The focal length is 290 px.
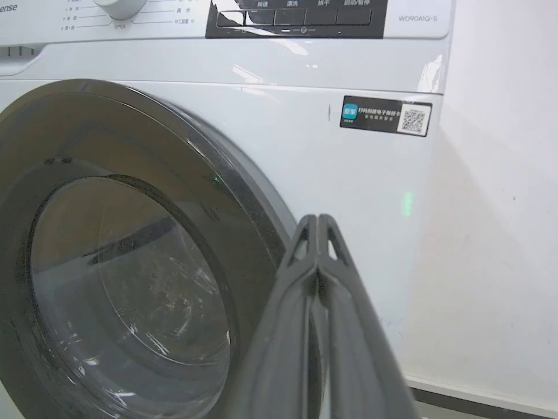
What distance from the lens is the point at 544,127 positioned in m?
0.544

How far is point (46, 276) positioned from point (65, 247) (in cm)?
5.3

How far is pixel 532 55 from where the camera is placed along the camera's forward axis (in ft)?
1.725

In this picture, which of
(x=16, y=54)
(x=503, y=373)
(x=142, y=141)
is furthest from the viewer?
(x=503, y=373)

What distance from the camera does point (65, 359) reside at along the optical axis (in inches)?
16.00

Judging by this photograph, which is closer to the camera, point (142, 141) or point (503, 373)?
point (142, 141)

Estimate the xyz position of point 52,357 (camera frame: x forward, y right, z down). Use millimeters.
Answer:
(402, -303, 198)

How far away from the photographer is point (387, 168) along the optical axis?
21.2 centimetres

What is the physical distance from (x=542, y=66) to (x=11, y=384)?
1.067 m

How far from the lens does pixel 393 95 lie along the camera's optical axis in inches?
8.19

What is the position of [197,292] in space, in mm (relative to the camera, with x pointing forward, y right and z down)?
(361, -99, 102)

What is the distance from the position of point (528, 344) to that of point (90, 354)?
0.909 metres

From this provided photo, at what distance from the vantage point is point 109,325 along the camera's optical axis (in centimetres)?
41.8

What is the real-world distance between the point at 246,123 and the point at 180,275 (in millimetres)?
215

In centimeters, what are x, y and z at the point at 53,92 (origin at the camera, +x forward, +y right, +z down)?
(27.6, -20.6, -10.7)

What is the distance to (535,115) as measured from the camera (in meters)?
0.547

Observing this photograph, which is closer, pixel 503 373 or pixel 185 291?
pixel 185 291

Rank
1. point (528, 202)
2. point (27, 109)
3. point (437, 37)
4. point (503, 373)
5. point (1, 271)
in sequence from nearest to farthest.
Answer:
point (437, 37) < point (27, 109) < point (1, 271) < point (528, 202) < point (503, 373)

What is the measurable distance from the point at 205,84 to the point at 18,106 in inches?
7.90

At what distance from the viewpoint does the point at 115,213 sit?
1.185 feet

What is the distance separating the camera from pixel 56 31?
0.316 meters

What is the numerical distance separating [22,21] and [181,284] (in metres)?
0.350

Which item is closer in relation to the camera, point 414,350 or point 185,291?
point 185,291
